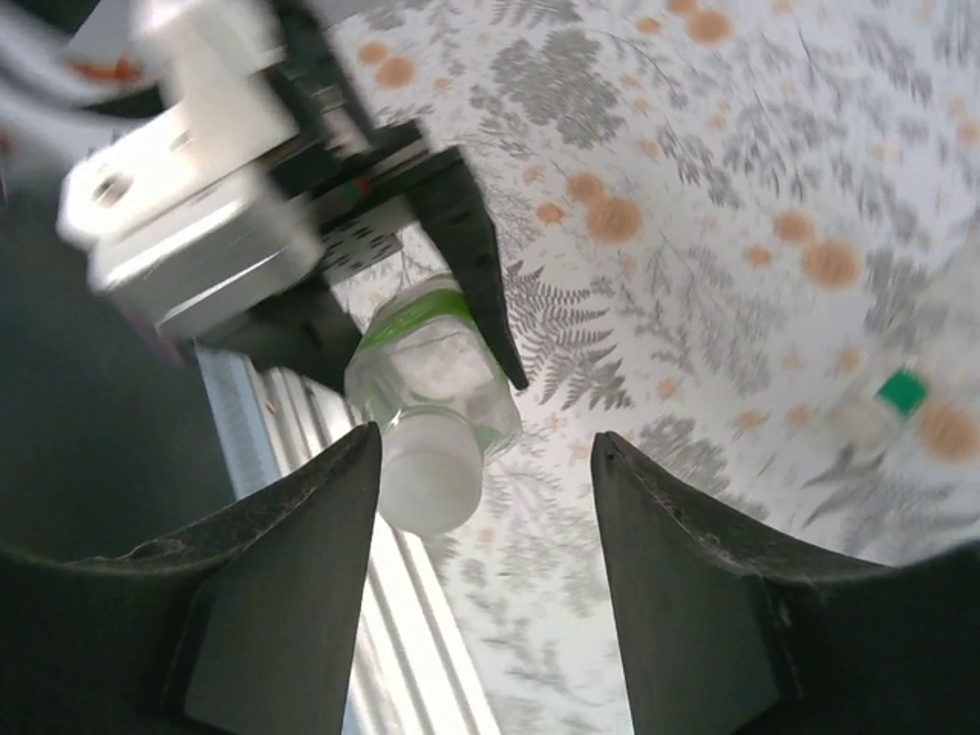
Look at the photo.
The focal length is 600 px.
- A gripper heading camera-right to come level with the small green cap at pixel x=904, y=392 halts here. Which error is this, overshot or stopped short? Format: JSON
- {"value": "stopped short"}
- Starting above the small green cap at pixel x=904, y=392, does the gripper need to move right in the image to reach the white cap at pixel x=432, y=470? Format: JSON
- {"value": "no"}
